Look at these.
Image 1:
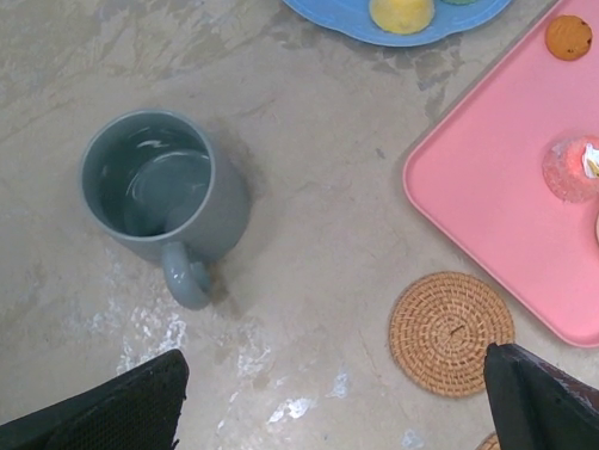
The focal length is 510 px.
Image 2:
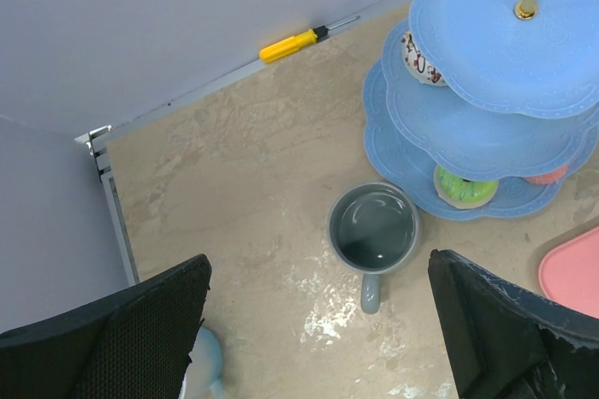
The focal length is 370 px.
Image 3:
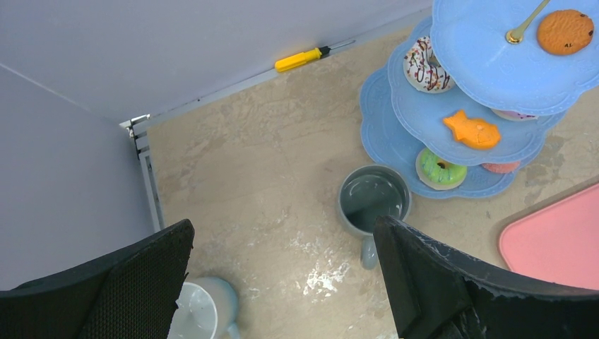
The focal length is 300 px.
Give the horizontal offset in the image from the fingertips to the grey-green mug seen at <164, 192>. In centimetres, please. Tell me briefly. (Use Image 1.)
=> Roughly 15.4 cm to the left for the grey-green mug seen at <164, 192>.
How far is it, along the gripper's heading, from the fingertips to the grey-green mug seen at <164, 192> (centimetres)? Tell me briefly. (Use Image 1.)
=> The grey-green mug seen at <164, 192> is 23.7 cm ahead.
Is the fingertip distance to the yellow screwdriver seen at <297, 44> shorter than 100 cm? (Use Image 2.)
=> Yes.
